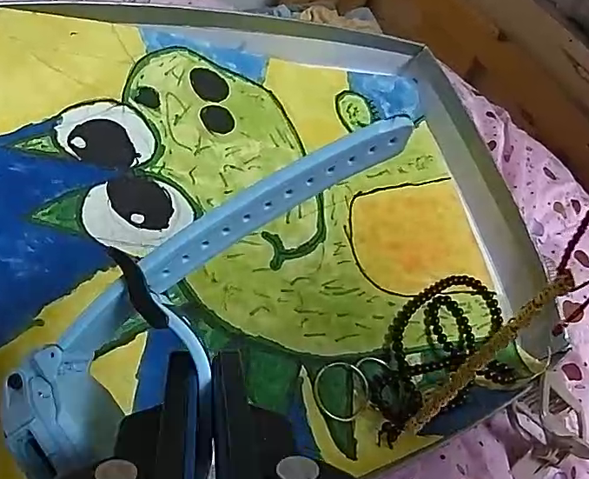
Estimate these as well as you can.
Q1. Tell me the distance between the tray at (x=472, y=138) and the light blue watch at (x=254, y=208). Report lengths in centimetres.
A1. Roughly 29.0 cm

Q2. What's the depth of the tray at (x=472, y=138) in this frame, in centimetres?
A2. Roughly 36.8 cm

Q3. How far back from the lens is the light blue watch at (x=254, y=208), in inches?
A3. Roughly 4.8 in

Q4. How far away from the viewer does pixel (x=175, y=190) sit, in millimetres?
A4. Roughly 256 mm

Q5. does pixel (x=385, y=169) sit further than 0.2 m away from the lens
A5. Yes

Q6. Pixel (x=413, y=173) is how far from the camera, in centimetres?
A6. Roughly 35.7 cm

